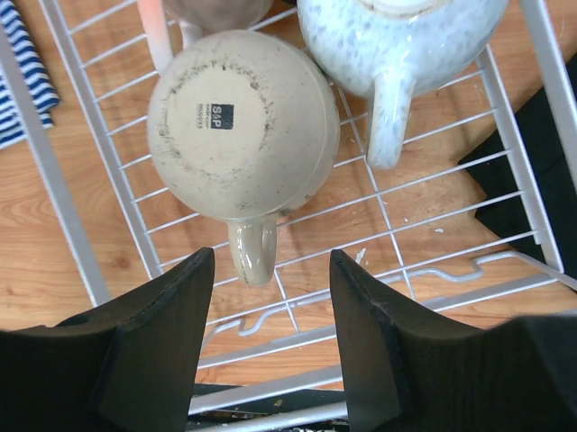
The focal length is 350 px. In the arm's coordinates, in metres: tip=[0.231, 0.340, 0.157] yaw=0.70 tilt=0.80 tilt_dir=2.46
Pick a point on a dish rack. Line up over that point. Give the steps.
Dish rack: pixel (51, 179)
Going straight down, the gripper lands at: (310, 223)
Error right in the picture ≈ -0.136 m
Error up in the picture ≈ 0.033 m
Picture right, in the arm's axes = (cos(yaw), sin(yaw)) = (cos(0.70), sin(0.70)) = (0.765, 0.644)
Picture up, in the arm's axes = (-sin(yaw), cos(yaw)) = (-0.644, 0.765)
Move = error right × picture right + error up × picture up = -0.136 × (0.765, 0.644) + 0.033 × (-0.644, 0.765) = (-0.125, -0.062) m
Goal = tip + move = (0.231, 0.340) + (-0.125, -0.062) = (0.106, 0.278) m
Length of the move = √((-0.125)² + (-0.062)²) = 0.140 m
Lined up already (within 0.02 m)? 0.140 ≥ 0.02, so no
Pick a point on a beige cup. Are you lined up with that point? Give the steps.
Beige cup: pixel (239, 126)
Going straight down, the gripper lands at: (310, 223)
Error right in the picture ≈ -0.014 m
Error up in the picture ≈ 0.056 m
Picture right, in the arm's axes = (cos(yaw), sin(yaw)) = (cos(0.70), sin(0.70)) = (0.765, 0.644)
Picture up, in the arm's axes = (-sin(yaw), cos(yaw)) = (-0.644, 0.765)
Move = error right × picture right + error up × picture up = -0.014 × (0.765, 0.644) + 0.056 × (-0.644, 0.765) = (-0.047, 0.034) m
Goal = tip + move = (0.231, 0.340) + (-0.047, 0.034) = (0.184, 0.374) m
Length of the move = √((-0.047)² + 0.034²) = 0.058 m
Lined up (within 0.02 m)? 0.058 ≥ 0.02, so no
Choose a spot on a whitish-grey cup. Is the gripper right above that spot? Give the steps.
Whitish-grey cup: pixel (388, 36)
Going straight down, the gripper lands at: (310, 223)
Error right in the picture ≈ 0.047 m
Error up in the picture ≈ 0.091 m
Picture right, in the arm's axes = (cos(yaw), sin(yaw)) = (cos(0.70), sin(0.70)) = (0.765, 0.644)
Picture up, in the arm's axes = (-sin(yaw), cos(yaw)) = (-0.644, 0.765)
Move = error right × picture right + error up × picture up = 0.047 × (0.765, 0.644) + 0.091 × (-0.644, 0.765) = (-0.023, 0.100) m
Goal = tip + move = (0.231, 0.340) + (-0.023, 0.100) = (0.208, 0.440) m
Length of the move = √((-0.023)² + 0.100²) = 0.103 m
Lined up (within 0.02 m)? 0.103 ≥ 0.02, so no
